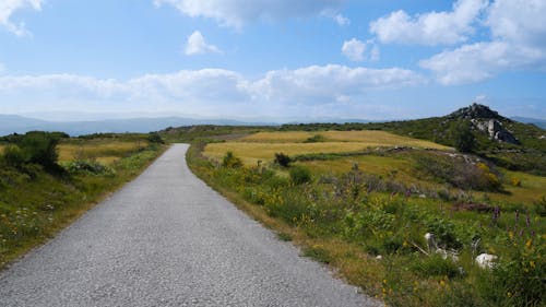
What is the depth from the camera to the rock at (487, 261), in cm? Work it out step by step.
Opposite edges: (475, 259), (497, 259)
Actual size parallel to the image plane ≈ 34.3 cm
Apparent size = 497 - 475 = 22 px
Focal length ≈ 410 px
Depth = focal length * actual size / apparent size = 410 * 34.3 / 22 = 639.2 cm
